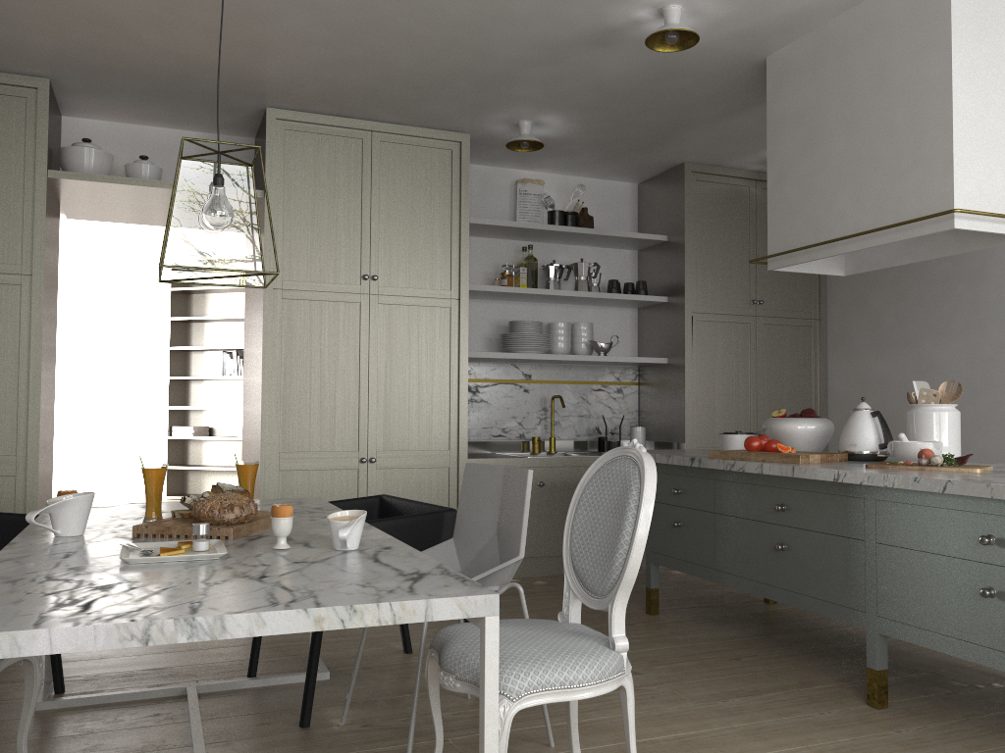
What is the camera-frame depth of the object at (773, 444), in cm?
322.6
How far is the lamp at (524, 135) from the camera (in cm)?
444.8
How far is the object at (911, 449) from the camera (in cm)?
298.6
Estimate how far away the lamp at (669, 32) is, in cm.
318.2
